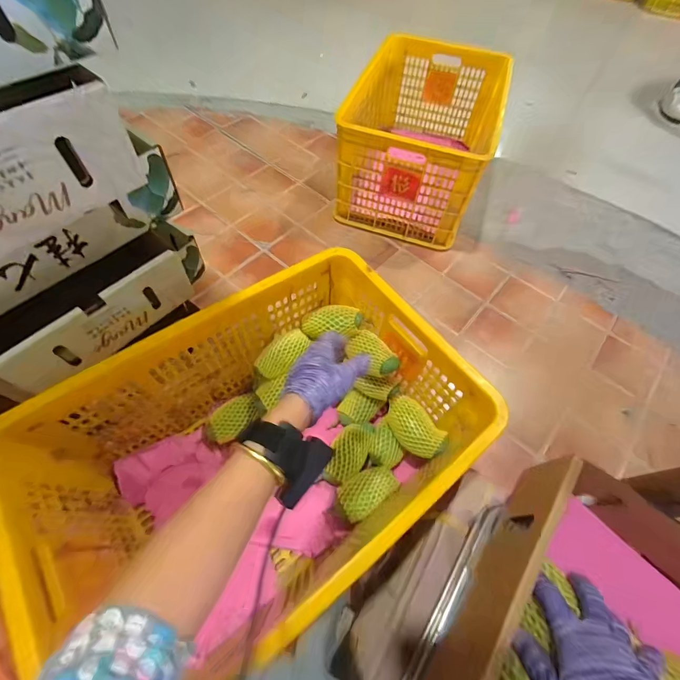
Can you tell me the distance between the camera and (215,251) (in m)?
1.011

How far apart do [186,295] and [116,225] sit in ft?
0.509

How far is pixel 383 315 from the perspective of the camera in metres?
0.617

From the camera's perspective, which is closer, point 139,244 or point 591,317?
point 139,244

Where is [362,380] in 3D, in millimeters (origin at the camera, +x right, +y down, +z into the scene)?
(46, 83, 685)

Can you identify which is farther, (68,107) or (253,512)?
(68,107)

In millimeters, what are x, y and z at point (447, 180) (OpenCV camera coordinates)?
(282, -419, 873)

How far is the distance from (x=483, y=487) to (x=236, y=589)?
0.455 m

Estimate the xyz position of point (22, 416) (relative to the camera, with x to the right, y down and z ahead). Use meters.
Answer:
(-0.413, 0.100, 0.431)

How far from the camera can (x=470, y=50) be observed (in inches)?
43.73

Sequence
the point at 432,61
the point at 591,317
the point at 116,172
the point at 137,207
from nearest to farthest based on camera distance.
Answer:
the point at 116,172 → the point at 137,207 → the point at 591,317 → the point at 432,61

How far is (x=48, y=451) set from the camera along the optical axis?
1.625 ft

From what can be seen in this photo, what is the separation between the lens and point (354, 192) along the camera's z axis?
996 millimetres

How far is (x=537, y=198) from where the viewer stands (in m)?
1.228

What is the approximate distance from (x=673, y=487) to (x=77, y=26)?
2.737ft

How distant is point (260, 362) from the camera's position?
2.196 feet

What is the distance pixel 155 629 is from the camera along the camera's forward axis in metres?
0.202

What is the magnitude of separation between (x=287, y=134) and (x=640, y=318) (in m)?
1.428

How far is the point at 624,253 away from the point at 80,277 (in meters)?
1.592

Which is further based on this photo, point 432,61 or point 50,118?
point 432,61

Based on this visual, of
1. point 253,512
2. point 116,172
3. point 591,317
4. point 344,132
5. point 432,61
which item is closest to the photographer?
point 253,512

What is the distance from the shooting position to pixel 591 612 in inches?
11.58

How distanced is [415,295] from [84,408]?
79.1 centimetres
